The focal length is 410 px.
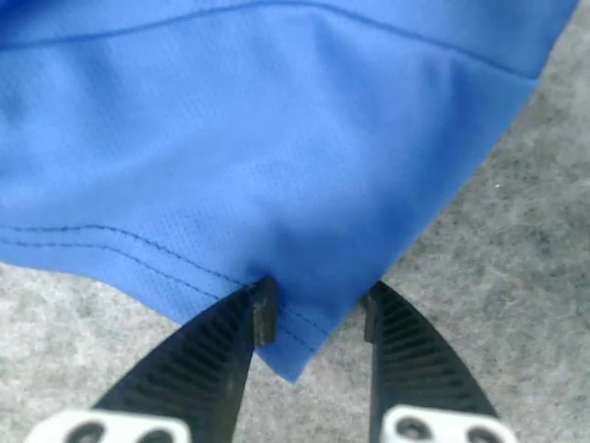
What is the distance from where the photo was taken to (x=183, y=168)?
0.106 meters

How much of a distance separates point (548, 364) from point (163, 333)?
121 mm

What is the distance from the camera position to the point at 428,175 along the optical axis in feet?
0.362

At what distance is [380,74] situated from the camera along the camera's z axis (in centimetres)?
10.3

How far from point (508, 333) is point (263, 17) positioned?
0.376ft

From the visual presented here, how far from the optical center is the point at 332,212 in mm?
110

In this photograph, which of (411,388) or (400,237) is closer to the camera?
(411,388)

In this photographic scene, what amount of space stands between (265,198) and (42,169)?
55 mm

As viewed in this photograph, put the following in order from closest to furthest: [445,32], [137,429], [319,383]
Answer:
[137,429] → [445,32] → [319,383]

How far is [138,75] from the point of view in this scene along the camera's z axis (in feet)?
0.333

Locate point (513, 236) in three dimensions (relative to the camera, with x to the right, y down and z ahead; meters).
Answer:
(0.060, 0.004, 0.121)

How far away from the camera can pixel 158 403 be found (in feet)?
0.263

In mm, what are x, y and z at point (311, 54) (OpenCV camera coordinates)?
(2, -41, 101)

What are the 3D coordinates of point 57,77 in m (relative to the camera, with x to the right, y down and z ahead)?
(-0.059, -0.035, 0.100)

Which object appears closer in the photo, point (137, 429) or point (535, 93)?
point (137, 429)

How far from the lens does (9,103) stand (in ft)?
0.331

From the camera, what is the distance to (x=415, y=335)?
98 millimetres

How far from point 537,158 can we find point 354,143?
5.2 centimetres

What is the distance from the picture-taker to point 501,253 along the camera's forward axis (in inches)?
4.80

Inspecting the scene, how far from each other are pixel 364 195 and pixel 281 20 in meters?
0.047

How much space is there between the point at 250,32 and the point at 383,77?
0.111 ft

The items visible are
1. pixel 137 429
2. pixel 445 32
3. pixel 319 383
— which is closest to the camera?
pixel 137 429

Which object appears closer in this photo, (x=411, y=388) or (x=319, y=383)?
(x=411, y=388)
